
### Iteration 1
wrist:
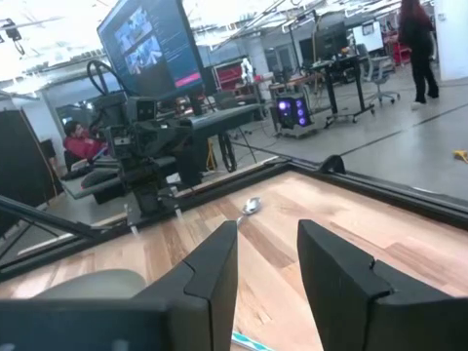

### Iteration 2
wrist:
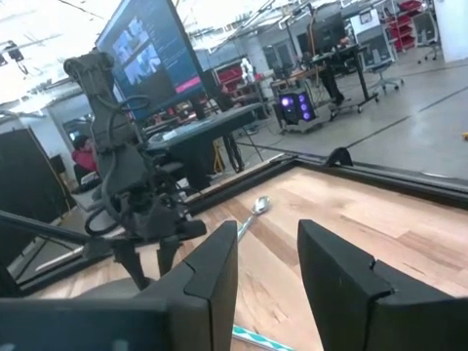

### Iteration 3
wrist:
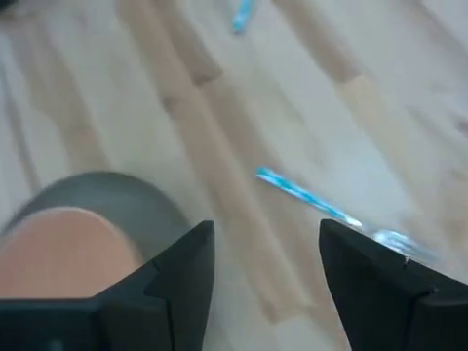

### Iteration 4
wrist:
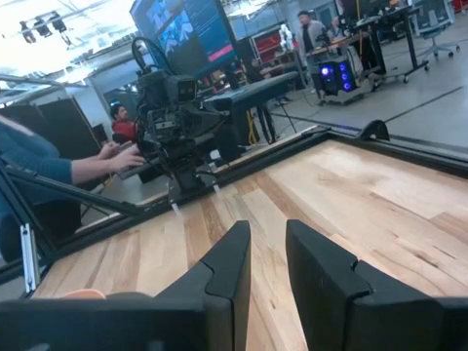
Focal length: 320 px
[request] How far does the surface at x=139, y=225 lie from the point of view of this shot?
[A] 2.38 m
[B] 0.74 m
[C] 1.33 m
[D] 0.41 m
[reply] B
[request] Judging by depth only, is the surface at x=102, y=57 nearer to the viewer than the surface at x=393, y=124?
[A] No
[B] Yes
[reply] A
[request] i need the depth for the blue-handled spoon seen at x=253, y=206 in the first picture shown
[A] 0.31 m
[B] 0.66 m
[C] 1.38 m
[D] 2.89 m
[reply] B
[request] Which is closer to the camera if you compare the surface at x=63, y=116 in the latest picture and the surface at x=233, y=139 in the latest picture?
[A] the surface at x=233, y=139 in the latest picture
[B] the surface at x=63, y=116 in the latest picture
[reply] A
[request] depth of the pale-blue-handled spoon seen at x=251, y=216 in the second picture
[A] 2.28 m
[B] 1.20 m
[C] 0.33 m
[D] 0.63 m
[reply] D
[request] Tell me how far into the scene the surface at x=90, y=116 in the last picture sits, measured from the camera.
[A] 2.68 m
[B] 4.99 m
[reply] B
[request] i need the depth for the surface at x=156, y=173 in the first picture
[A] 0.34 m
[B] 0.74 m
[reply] B
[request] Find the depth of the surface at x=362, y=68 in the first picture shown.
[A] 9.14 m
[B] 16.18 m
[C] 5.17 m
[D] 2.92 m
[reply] C
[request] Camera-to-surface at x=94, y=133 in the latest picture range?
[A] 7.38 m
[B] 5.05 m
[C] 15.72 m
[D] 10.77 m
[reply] B
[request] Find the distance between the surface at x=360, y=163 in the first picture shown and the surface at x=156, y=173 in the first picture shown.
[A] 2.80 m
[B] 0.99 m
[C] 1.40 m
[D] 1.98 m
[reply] A
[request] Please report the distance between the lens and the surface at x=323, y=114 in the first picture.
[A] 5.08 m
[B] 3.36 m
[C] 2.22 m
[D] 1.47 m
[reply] A
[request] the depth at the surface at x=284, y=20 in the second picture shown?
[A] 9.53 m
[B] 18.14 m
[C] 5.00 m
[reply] C
